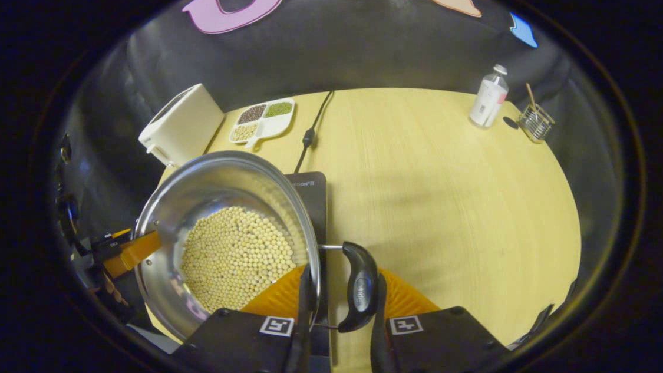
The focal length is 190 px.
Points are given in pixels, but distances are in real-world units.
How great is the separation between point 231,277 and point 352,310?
0.166 metres

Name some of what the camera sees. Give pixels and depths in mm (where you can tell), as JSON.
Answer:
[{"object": "wooden table", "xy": [449, 198], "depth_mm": 260}, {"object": "cooktop", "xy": [310, 192], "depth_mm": 239}, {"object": "pot", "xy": [213, 187], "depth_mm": 212}, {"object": "small bottle", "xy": [488, 95]}, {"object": "glass holder", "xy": [534, 122]}]

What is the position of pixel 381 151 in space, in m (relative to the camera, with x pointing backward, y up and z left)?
(-0.327, 0.071, -0.088)

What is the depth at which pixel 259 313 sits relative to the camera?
0.071 m

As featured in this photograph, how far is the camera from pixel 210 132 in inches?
15.85

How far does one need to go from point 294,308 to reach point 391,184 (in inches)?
9.90

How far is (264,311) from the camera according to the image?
7.4 cm

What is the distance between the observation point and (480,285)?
17.7cm

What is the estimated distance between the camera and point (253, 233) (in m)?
0.210

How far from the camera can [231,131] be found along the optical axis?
0.395m

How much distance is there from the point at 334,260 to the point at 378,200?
120 millimetres

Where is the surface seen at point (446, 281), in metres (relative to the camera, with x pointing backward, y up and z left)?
(-0.195, -0.149, -0.158)

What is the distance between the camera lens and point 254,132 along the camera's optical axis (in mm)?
376

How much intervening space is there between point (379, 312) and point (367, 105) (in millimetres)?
447

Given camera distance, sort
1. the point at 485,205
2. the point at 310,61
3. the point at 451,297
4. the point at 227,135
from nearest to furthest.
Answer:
the point at 451,297, the point at 485,205, the point at 310,61, the point at 227,135

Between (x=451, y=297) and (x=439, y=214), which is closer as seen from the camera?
(x=451, y=297)

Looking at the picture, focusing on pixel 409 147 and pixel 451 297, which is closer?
pixel 451 297

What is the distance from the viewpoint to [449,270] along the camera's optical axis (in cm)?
20.3
